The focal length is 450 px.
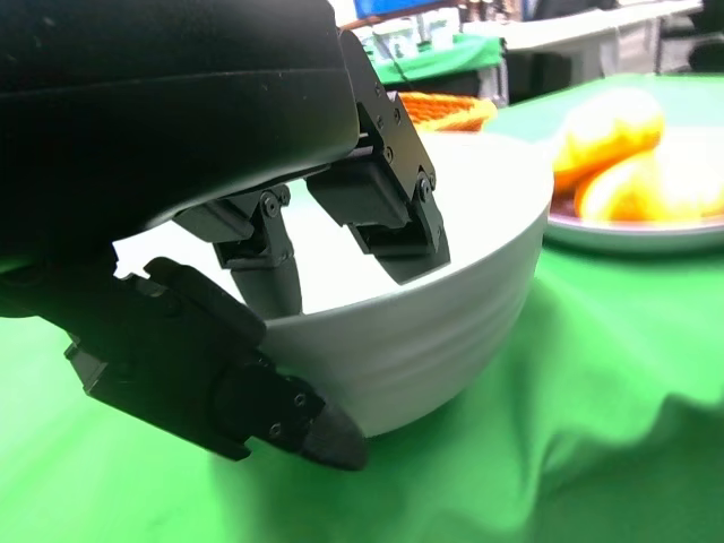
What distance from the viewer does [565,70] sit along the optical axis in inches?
50.79

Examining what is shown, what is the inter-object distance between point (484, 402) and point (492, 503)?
49mm

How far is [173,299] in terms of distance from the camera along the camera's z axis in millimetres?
70

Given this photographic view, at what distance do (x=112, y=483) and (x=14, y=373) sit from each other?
16.8 centimetres

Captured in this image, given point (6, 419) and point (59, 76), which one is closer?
point (59, 76)

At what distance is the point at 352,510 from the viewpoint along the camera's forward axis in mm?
170

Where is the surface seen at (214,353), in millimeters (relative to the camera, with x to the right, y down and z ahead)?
(-26, 14, 75)

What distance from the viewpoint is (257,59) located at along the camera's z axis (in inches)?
2.39

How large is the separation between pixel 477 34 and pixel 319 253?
40.10 inches

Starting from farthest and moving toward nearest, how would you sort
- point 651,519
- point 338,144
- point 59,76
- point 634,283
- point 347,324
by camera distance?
point 634,283, point 651,519, point 347,324, point 338,144, point 59,76

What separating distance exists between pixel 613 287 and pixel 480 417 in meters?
0.126

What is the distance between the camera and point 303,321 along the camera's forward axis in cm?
9.5

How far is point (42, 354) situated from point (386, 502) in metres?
0.291

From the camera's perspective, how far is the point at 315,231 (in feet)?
0.811

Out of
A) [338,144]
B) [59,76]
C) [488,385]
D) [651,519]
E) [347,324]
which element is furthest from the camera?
[488,385]

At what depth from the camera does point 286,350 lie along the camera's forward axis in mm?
99

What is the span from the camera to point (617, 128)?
292 mm

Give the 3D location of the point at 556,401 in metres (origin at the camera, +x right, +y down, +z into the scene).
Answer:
(0.082, 0.057, 0.195)

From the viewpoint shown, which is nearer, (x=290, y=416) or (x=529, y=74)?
(x=290, y=416)

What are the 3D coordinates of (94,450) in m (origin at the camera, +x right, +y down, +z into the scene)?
(-0.143, 0.092, 0.226)

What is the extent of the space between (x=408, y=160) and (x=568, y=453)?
0.135 meters

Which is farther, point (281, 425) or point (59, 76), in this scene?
point (281, 425)

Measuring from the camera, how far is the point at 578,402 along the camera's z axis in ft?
0.633
